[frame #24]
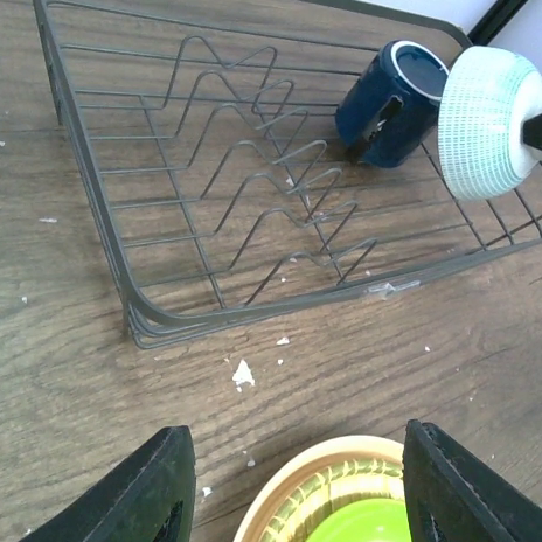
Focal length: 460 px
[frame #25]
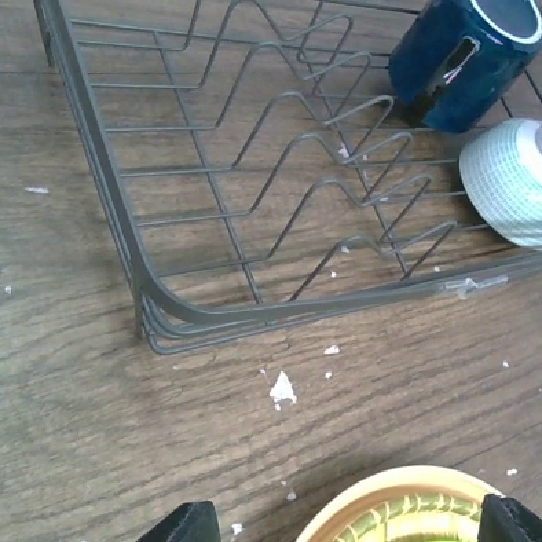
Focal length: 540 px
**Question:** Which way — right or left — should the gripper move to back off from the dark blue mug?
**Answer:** left

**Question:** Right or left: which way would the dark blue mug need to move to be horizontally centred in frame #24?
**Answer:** left

